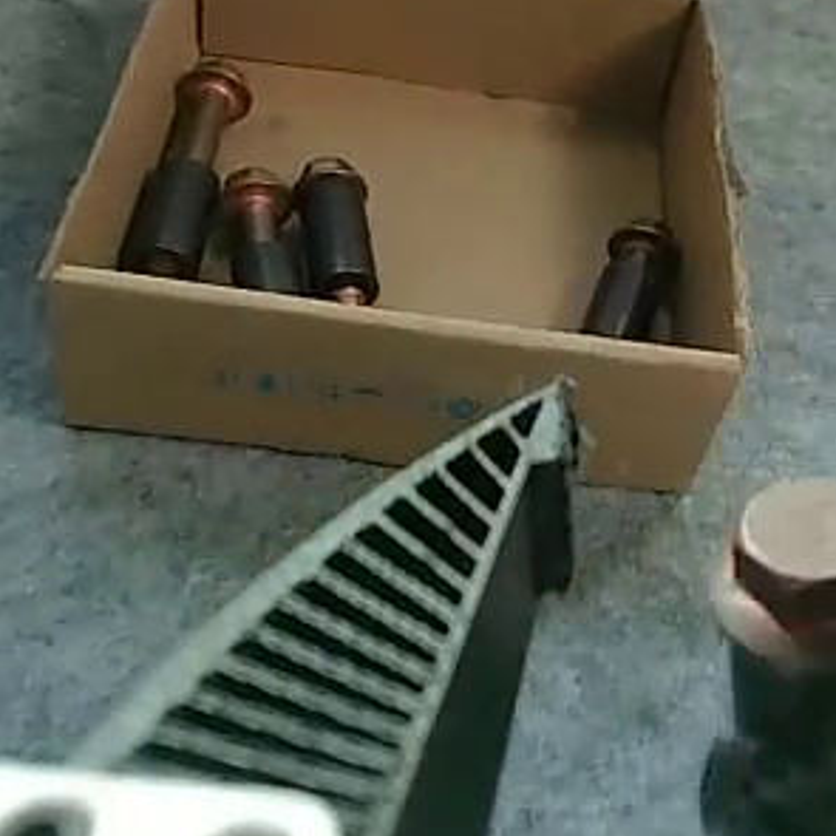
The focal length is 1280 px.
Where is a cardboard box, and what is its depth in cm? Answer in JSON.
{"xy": [517, 103], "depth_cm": 41.4}
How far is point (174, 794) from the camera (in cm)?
7.7
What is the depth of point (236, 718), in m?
0.09
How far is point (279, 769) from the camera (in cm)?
8.5
